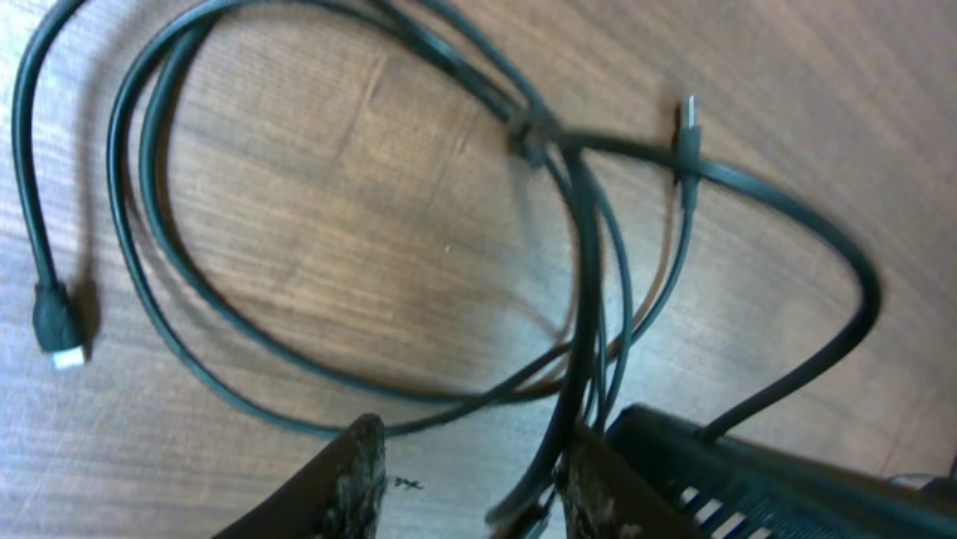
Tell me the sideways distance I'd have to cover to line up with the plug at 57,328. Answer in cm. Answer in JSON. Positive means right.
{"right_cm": -11.8}
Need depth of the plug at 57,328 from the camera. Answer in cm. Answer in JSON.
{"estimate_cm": 13.5}
